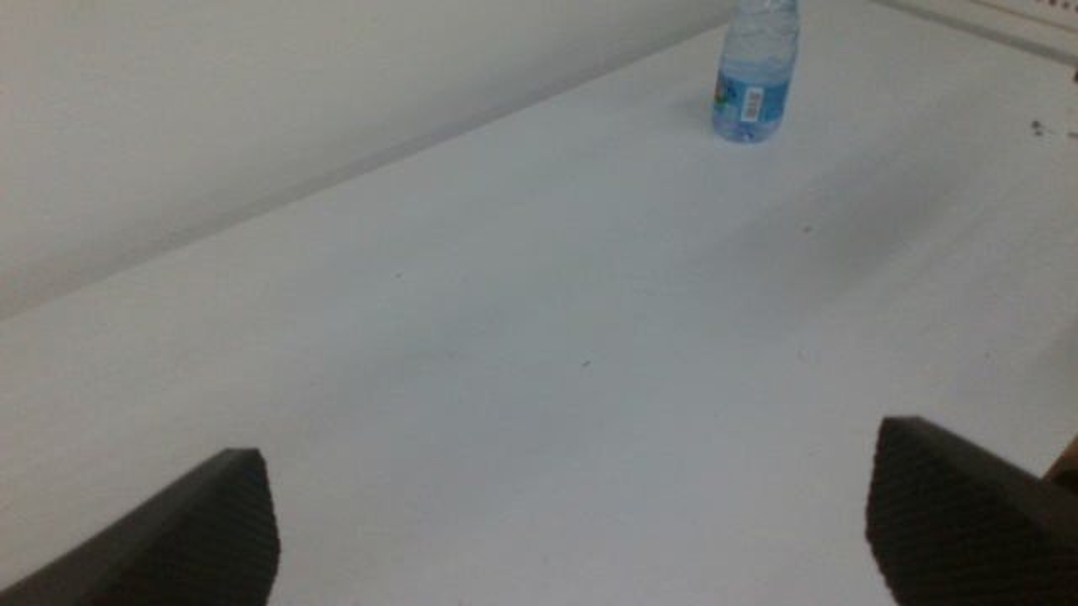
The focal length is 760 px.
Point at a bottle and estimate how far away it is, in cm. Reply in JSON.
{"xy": [753, 76], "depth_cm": 68.0}
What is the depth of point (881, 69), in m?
0.807
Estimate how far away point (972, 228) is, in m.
0.620
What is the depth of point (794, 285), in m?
0.575
